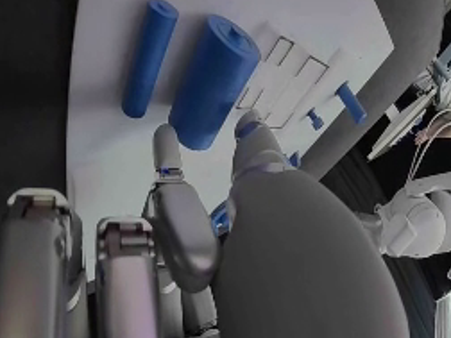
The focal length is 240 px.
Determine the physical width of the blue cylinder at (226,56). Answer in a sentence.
The blue cylinder at (226,56) is approximately 3.1 centimetres in width.
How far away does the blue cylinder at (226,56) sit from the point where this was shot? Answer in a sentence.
In camera coordinates, the blue cylinder at (226,56) has a depth of 10.6 centimetres.
